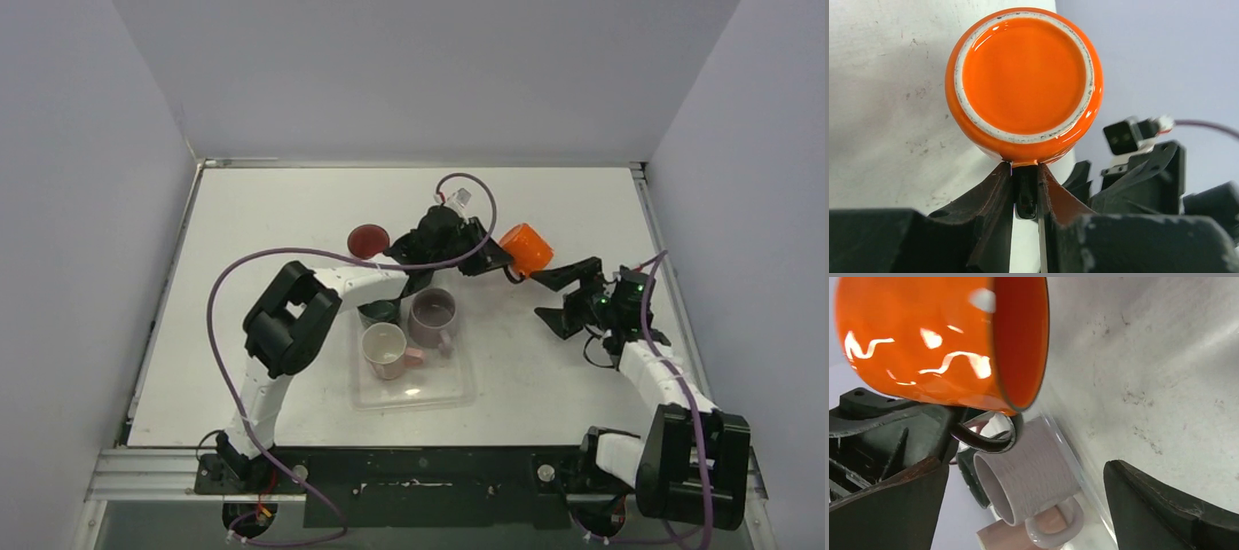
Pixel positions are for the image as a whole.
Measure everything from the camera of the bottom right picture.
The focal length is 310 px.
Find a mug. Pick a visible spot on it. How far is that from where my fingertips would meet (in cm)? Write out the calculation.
Where the fingertips would meet: at (1023, 461), depth ≈ 14.9 cm
Mug: at (938, 325), depth ≈ 11.9 cm
Forward = object depth - fingertip depth = 11.9 - 14.9 = -3.0 cm
Right of the fingertips ≈ -3.2 cm
Down from the fingertips ≈ -5.6 cm
Straight-line distance = sqrt(forward^2 + right^2 + down^2) = sqrt((-3.0)^2 + (-3.2)^2 + (-5.6)^2) = 7.1 cm
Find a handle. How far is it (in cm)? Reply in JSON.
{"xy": [988, 440], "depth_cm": 19.1}
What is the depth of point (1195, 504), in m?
0.09
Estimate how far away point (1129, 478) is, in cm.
11.4
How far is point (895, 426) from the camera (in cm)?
20.0
